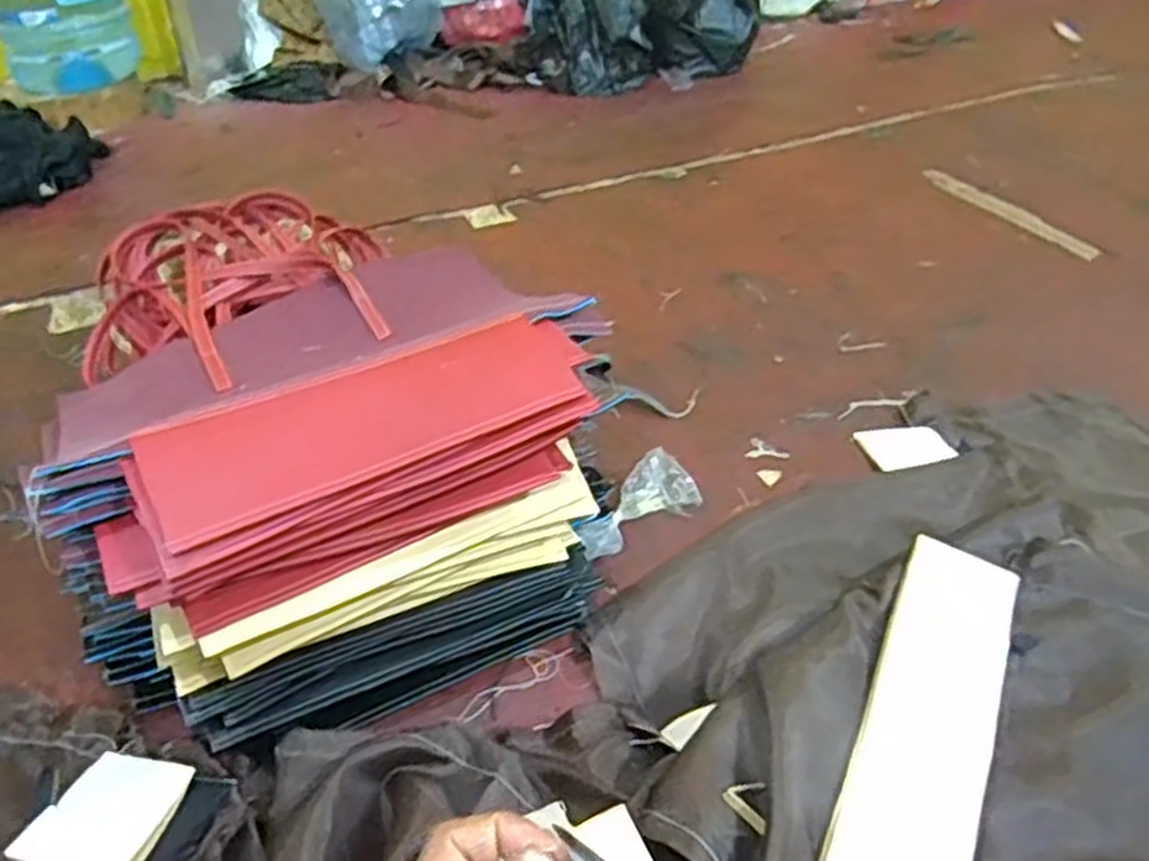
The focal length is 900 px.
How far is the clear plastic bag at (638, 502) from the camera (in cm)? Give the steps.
Edge pixels: (577, 535), (687, 471)
Physical size ~ 12.0 cm
Apparent size = sqrt((687 - 577)**2 + (535 - 471)**2) = 127 px
Distance from the camera = focal length * physical size / apparent size = 900 * 12.0 / 127 = 85.0 cm
